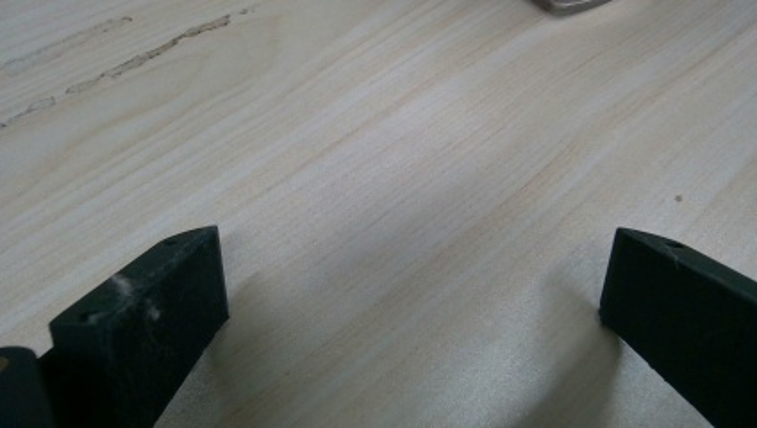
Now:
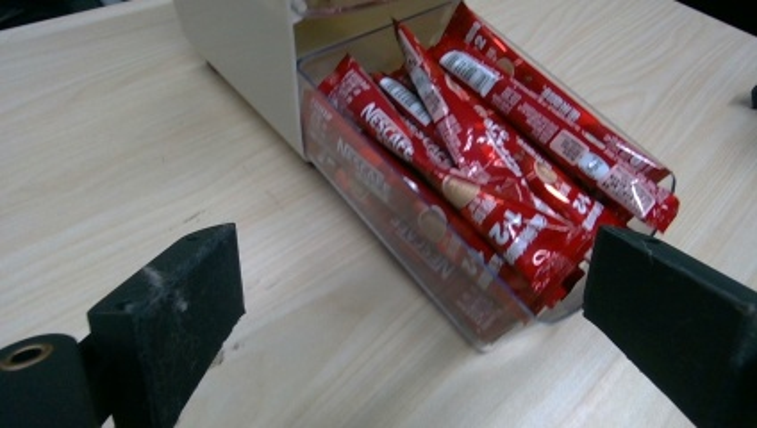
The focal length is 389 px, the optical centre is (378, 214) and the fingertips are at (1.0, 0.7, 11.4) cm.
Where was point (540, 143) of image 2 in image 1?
out of view
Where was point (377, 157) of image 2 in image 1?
out of view
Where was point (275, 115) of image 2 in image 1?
out of view
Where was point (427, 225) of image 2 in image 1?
out of view
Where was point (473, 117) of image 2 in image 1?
out of view
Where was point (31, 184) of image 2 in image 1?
out of view
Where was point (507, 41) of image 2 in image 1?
out of view
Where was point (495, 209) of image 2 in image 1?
out of view
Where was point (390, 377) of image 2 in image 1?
[439, 37]
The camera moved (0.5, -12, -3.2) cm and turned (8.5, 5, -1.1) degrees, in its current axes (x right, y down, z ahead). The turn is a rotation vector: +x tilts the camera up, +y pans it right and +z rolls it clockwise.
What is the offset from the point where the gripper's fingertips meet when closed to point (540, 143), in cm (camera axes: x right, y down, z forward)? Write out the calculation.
Same point in image 1: out of view, so can't triangulate
Estimated depth ~ 20.1 cm
Right of the camera = (x - centre x) * depth / focal length = (540 - 378) * 20.1 / 389 = 8.4 cm
Down from the camera = (y - centre y) * depth / focal length = (143 - 214) * 20.1 / 389 = -3.7 cm
From the fingertips = (right, down, depth) - fingertips = (8.4, -3.7, 20.1) - (1.0, 0.7, 11.4) = (7.4, -4.4, 8.7) cm
If I closed now, would that point be between the fingertips? no
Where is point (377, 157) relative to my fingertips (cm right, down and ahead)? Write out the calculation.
Same point in image 1: out of view, so can't triangulate
Estimated depth ~ 17.1 cm
Right of the camera = (x - centre x) * depth / focal length = (377 - 378) * 17.1 / 389 = 0.0 cm
Down from the camera = (y - centre y) * depth / focal length = (157 - 214) * 17.1 / 389 = -2.5 cm
From the fingertips = (right, down, depth) - fingertips = (0.0, -2.5, 17.1) - (1.0, 0.7, 11.4) = (-1.0, -3.2, 5.7) cm
If I closed now, would that point be between the fingertips? no
